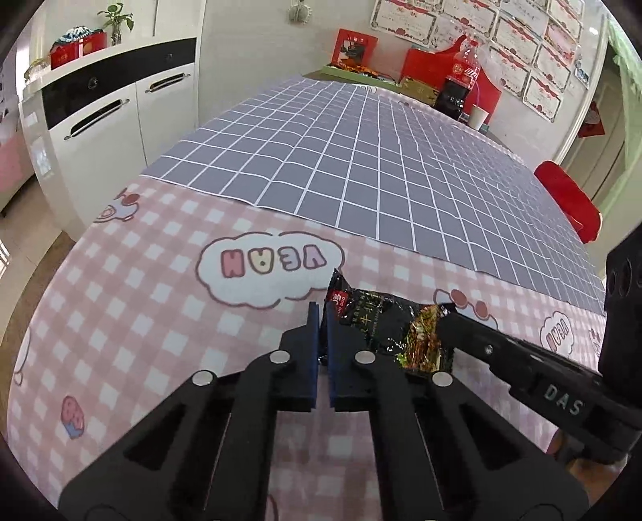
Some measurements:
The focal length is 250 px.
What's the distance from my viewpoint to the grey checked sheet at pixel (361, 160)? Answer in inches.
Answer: 10.9
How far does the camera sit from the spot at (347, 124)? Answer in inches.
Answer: 14.1
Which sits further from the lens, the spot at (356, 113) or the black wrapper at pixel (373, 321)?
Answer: spot at (356, 113)
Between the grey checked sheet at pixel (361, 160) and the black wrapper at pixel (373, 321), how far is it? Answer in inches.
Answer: 8.1
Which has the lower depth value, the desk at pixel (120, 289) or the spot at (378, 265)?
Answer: desk at pixel (120, 289)
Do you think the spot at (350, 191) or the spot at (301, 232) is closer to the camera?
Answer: spot at (301, 232)
